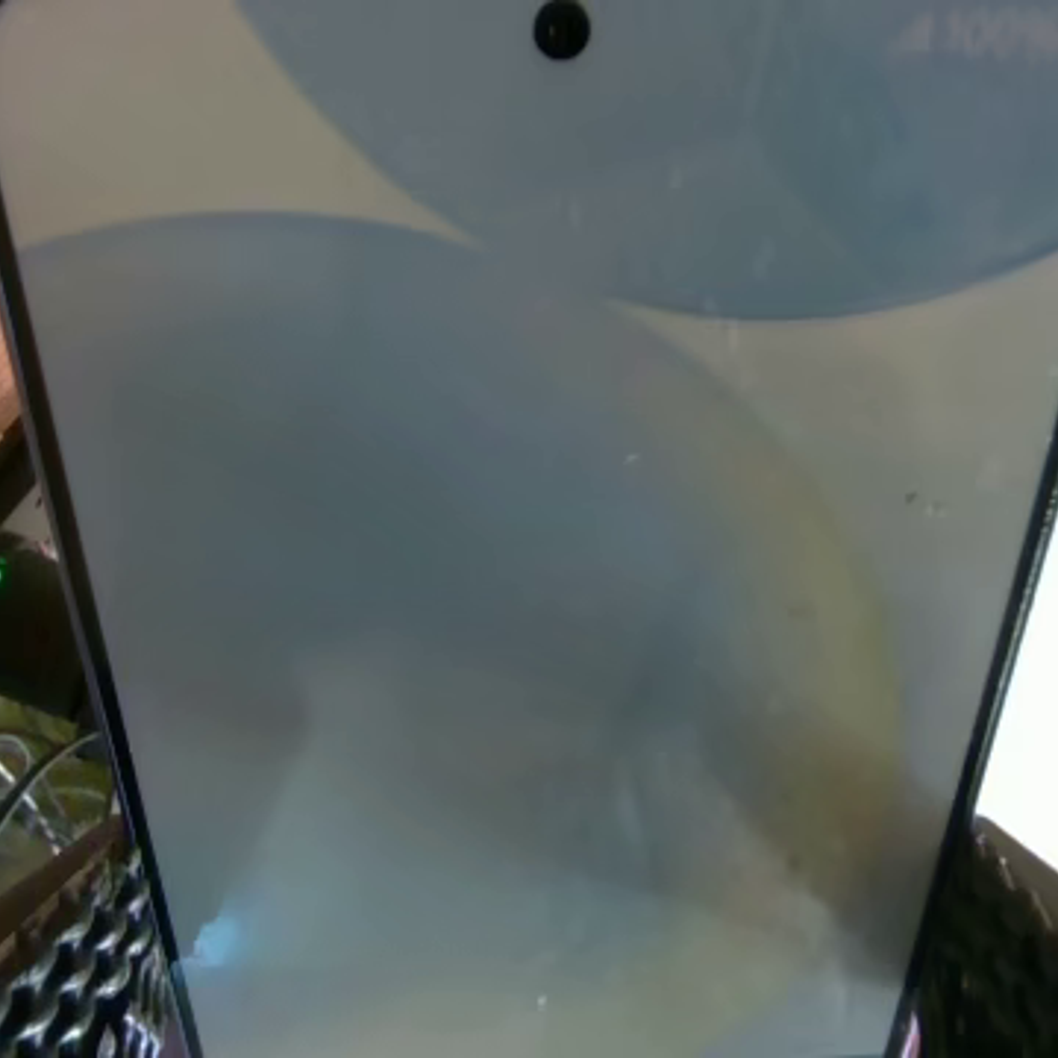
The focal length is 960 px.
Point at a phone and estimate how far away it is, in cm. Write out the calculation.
Location: (559, 310)
Endpoints: (57, 529), (1044, 529)
Span in pixels = 1044 − 57 = 987 px
True span ≈ 7.6 cm
Depth = focal length × true span / span in pixels = 960 × 7.6 / 987 = 7.4 cm
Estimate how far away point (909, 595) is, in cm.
7.5
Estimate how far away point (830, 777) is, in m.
0.083
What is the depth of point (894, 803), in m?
0.083
